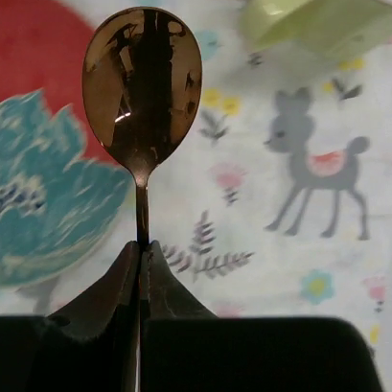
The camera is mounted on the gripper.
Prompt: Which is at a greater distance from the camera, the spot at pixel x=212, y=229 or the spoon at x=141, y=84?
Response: The spot at pixel x=212, y=229.

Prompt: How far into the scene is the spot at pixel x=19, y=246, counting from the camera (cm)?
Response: ~26.5 cm.

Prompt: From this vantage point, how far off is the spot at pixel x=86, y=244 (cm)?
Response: ~25.8 cm.

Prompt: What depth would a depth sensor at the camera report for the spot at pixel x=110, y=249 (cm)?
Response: ~27.6 cm.

